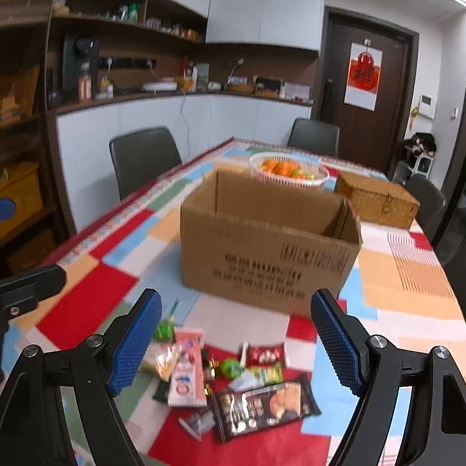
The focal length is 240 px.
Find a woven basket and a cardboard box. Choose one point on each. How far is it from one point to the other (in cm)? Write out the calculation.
Woven basket: pixel (378, 201), depth ≈ 59.8 cm
Cardboard box: pixel (260, 244), depth ≈ 29.4 cm
Difference across the image ≈ 38.0 cm
Depth difference = 59.8 - 29.4 = 30.4 cm
Total distance = √(difference across the image² + depth difference²) = √(38.0² + 30.4²) = 48.7 cm
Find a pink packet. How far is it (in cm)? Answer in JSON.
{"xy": [187, 376], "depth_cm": 22.9}
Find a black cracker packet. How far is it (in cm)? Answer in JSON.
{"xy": [264, 408], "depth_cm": 20.8}
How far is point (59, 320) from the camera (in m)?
0.281
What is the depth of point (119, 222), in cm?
52.1
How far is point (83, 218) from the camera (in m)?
1.039
